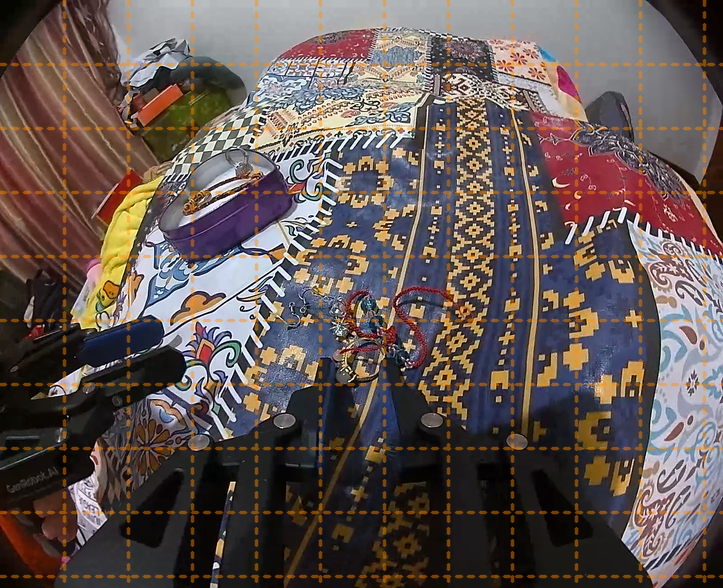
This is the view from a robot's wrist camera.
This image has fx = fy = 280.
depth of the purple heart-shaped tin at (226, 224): 17.0 centimeters
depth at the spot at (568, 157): 12.9 centimeters
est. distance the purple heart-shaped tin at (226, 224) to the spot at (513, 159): 20.2 centimeters
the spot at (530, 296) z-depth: 9.6 centimeters
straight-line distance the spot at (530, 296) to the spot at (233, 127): 34.3 centimeters
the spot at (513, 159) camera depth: 15.1 centimeters
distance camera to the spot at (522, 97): 35.0 centimeters
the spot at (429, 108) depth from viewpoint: 17.3 centimeters
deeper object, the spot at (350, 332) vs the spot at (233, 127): the spot at (233, 127)
